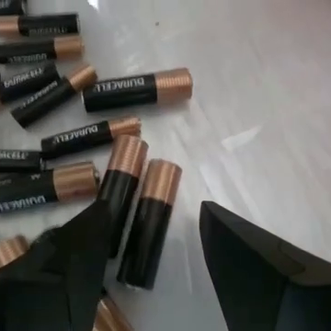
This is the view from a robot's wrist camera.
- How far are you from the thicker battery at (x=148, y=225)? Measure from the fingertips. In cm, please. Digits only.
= 0.5
